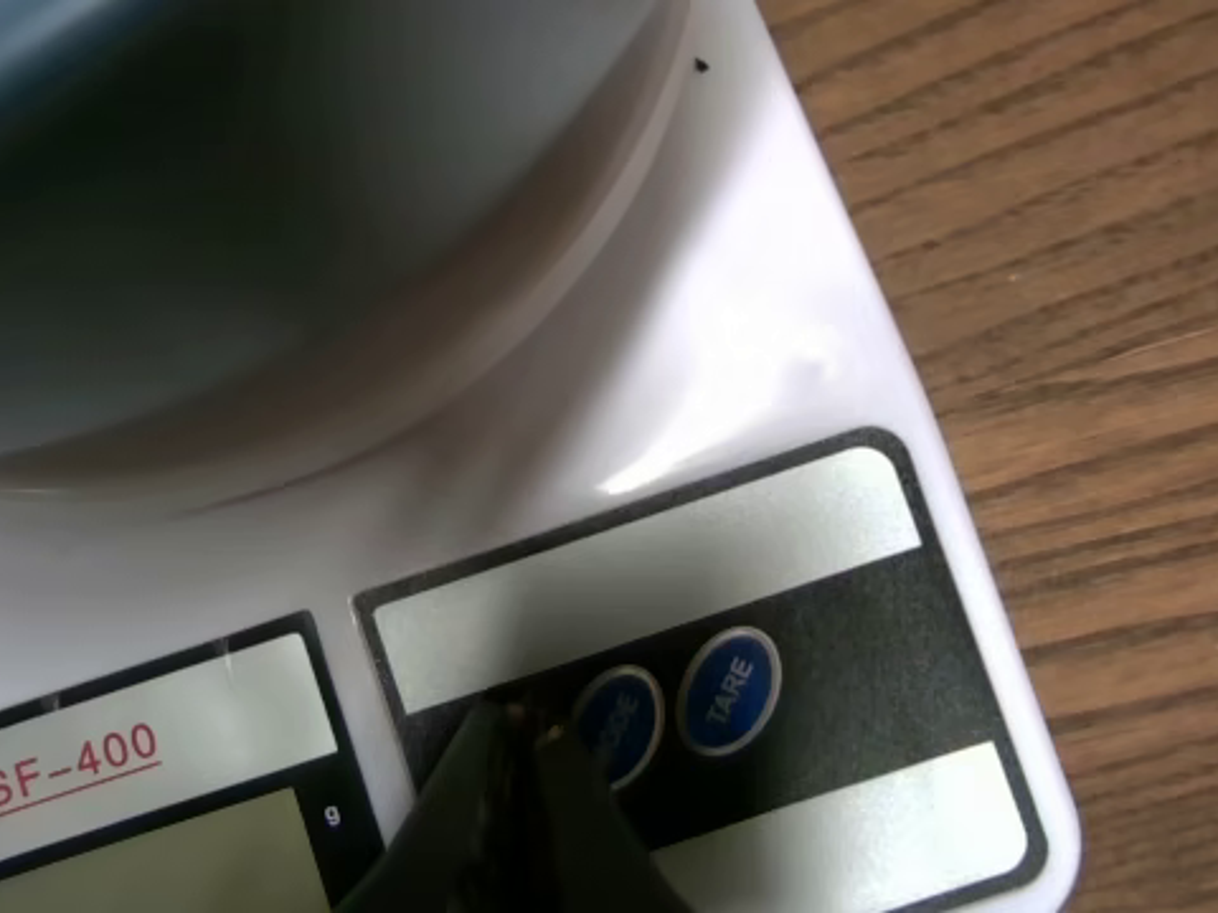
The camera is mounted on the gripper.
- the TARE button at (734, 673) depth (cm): 9.6
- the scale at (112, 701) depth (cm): 9.9
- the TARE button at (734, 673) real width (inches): 0.4
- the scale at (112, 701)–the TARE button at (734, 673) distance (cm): 7.5
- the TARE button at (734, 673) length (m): 0.016
